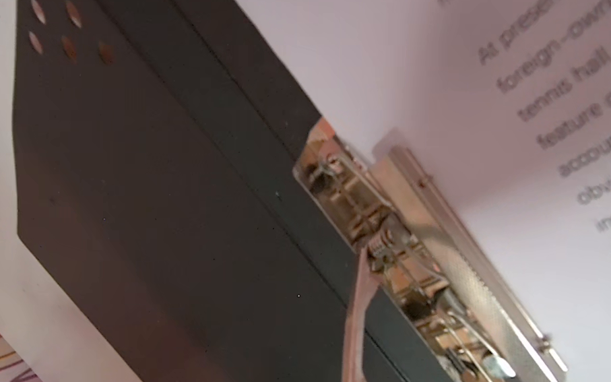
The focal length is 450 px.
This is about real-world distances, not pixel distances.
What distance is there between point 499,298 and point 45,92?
193 millimetres

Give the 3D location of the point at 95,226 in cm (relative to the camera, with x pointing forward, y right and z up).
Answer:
(23.7, -10.5, -1.8)

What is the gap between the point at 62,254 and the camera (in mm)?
285

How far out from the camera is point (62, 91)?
0.637ft

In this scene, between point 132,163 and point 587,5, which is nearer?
point 587,5

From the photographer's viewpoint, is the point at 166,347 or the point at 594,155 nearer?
the point at 594,155

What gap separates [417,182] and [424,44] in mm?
30

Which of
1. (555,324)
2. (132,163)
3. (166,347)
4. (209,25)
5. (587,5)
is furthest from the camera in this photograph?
(166,347)

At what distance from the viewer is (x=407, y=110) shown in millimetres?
105

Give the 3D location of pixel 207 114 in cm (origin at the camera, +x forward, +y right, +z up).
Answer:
(14.8, -3.0, 2.1)

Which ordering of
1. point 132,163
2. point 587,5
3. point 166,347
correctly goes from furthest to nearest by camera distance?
point 166,347, point 132,163, point 587,5

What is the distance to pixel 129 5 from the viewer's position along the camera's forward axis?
148 millimetres

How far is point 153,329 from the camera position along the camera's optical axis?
255 millimetres

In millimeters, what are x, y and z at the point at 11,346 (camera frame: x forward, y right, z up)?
(553, -351, -178)

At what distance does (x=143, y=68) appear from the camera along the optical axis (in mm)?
157

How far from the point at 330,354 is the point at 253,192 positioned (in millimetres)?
65

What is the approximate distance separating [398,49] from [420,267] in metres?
0.053

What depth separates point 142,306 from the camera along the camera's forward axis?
250 mm

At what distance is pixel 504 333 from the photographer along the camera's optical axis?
0.114 metres

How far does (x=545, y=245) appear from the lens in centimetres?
9.8

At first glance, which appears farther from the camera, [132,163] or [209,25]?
[132,163]

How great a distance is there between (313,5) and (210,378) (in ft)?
0.646

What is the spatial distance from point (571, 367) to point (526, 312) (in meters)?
0.018
